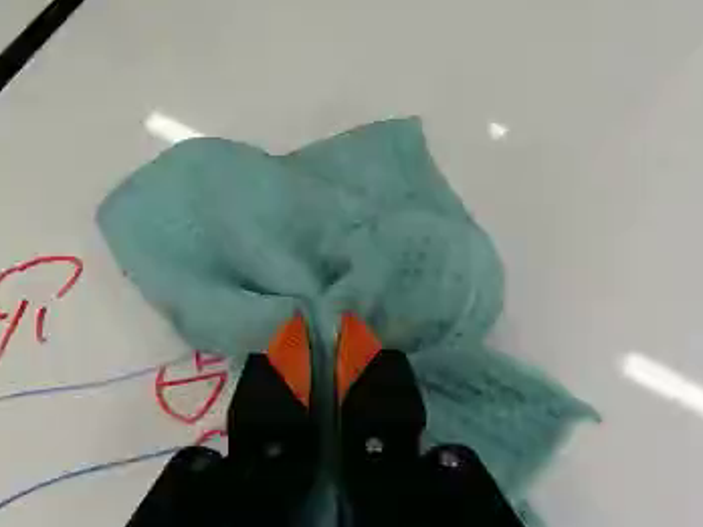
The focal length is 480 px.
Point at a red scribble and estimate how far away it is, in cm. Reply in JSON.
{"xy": [164, 382], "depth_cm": 21.9}
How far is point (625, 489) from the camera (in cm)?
20.4
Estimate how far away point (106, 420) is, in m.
0.21
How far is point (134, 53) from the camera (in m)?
0.29
